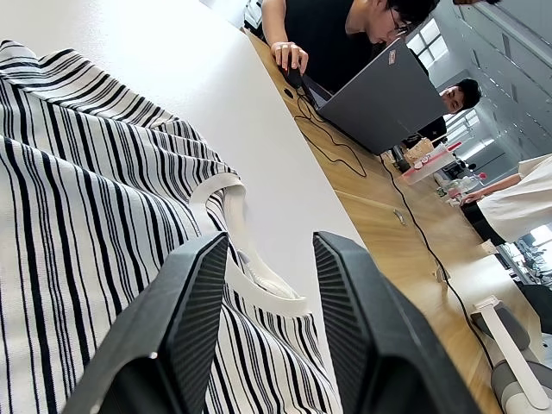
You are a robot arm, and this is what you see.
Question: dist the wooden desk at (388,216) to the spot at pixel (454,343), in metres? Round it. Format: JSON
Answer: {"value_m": 0.27}

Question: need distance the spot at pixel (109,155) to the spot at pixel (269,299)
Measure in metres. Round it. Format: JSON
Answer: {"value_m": 0.17}

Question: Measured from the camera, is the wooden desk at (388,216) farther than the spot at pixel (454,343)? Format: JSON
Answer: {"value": true}

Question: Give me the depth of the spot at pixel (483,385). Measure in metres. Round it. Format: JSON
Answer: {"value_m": 0.42}

